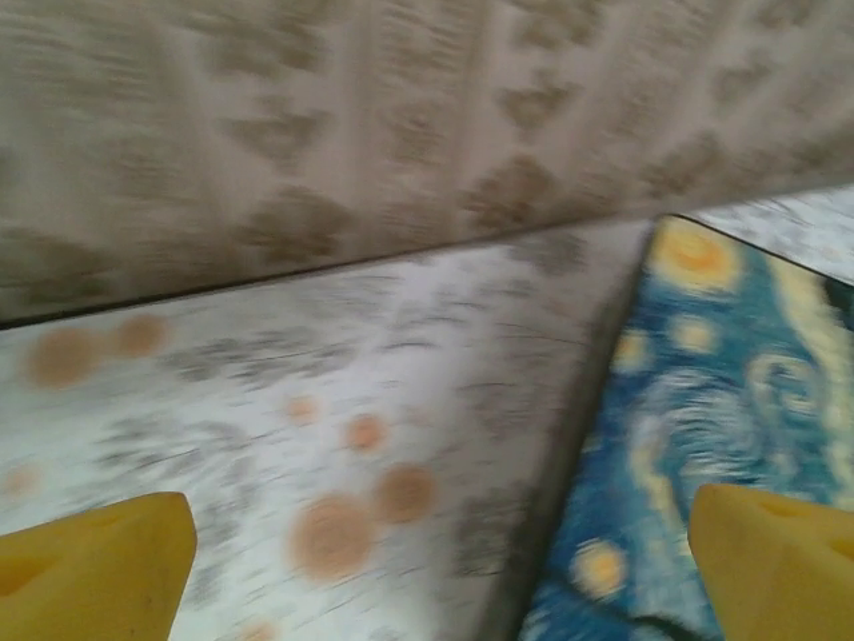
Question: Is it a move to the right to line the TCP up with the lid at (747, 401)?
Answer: yes

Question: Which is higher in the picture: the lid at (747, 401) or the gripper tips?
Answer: The lid at (747, 401).

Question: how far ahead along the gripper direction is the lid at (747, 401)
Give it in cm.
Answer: About 11 cm.

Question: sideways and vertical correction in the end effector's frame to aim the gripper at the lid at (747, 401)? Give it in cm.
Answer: Right: 13 cm / down: 5 cm.

